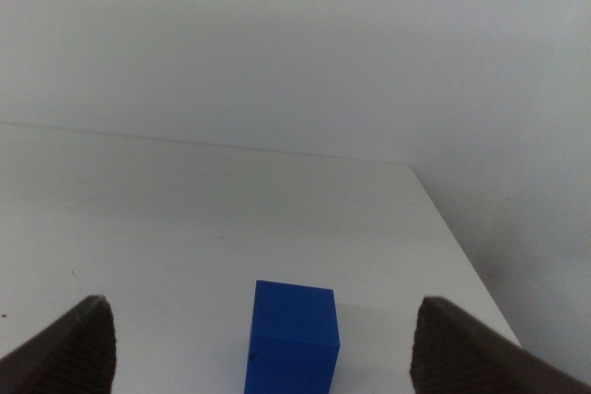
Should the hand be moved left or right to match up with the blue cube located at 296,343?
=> Right.
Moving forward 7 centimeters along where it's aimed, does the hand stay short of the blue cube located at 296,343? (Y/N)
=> Y.
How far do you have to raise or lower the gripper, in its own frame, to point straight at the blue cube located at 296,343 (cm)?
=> 9.1 centimeters down.
